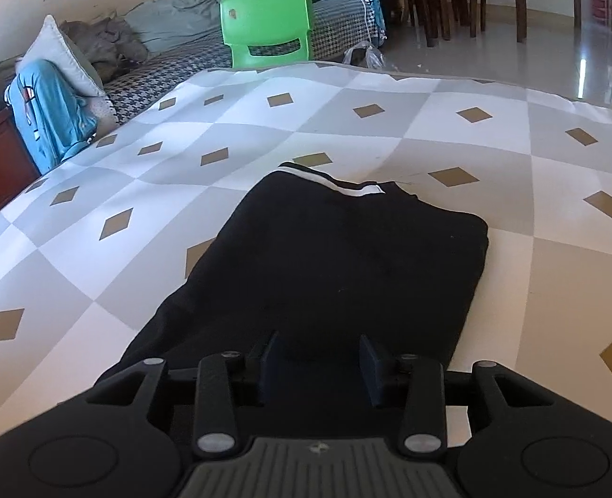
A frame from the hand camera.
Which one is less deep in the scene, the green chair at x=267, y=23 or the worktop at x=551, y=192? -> worktop
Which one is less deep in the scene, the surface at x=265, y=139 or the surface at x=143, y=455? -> surface at x=143, y=455
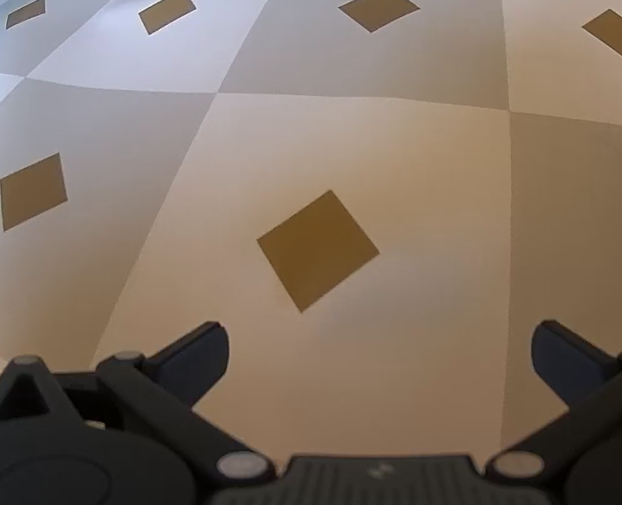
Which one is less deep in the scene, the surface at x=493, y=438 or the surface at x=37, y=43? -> surface at x=493, y=438
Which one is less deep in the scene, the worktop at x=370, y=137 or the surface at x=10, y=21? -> worktop at x=370, y=137
